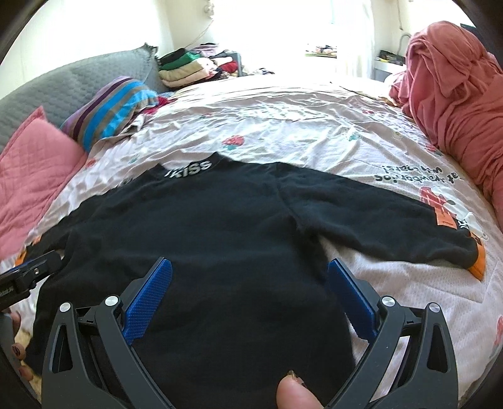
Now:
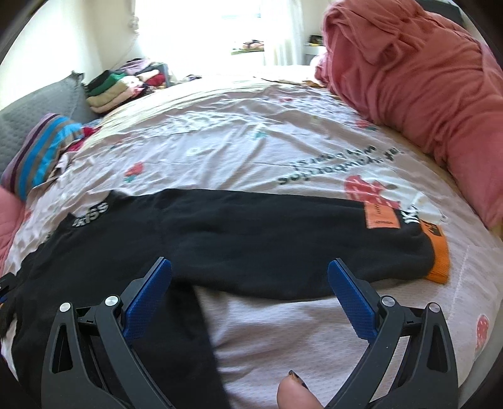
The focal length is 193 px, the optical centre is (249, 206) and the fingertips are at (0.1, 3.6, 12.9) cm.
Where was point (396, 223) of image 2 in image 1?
[455, 226]
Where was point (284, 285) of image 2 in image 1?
[388, 249]
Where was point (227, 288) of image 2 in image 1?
[348, 244]
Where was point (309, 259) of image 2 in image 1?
[402, 235]
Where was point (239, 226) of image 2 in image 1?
[351, 203]
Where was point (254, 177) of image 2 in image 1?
[355, 170]
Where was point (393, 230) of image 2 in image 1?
[453, 229]
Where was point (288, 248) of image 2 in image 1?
[388, 225]
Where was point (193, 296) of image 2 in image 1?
[320, 247]
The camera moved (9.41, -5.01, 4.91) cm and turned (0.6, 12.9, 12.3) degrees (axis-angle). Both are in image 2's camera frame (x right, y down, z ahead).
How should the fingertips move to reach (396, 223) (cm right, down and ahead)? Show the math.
Match in image 1: (455, 226)
Lens distortion: too large to triangulate
Depth: about 17.6 cm
Right of the camera: about 17.1 cm
Down from the camera: about 1.9 cm
Offset = (right, down, depth) - fingertips = (17.1, 1.9, 17.6) - (0.1, 3.6, 12.9) = (17.0, -1.7, 4.7) cm
Between the fingers? no
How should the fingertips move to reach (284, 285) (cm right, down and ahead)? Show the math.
Match in image 1: (388, 249)
Lens distortion: large, but it has little effect on this depth
Without the rotation = (388, 249) rotated by (-0.6, -12.9, -12.3) degrees = (336, 223)
Disparity in y = 223 - 285 = -62 px
Pixels from centre = 223 - 206 = 17 px
Depth = (focal length * move down - pixels from centre * move ahead) / disparity = (193 * (-5.01) - 17 * 4.91) / (-62) = (-966.93 - 83.47) / (-62) = -1050.4 / (-62) = 16.9 cm
Right of the camera: about 3.2 cm
Down from the camera: about 7.4 cm
Offset = (right, down, depth) - fingertips = (3.2, 7.4, 16.9) - (0.1, 3.6, 12.9) = (3.1, 3.8, 4.0) cm
Between the fingers? no
